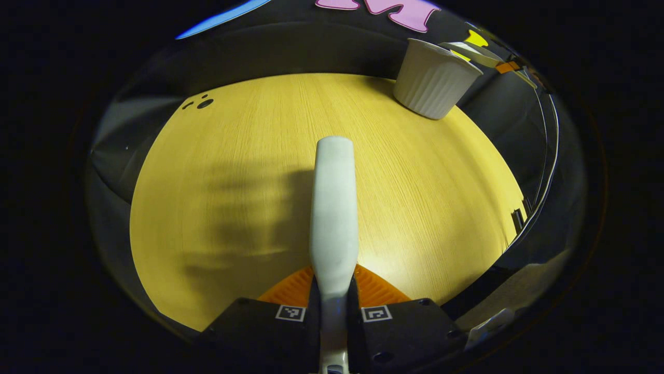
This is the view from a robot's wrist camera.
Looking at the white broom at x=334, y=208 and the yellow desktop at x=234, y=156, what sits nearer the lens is the white broom.
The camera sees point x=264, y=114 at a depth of 26 cm.
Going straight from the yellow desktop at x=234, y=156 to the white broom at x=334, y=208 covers 19 cm.
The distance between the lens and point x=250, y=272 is 15 cm.
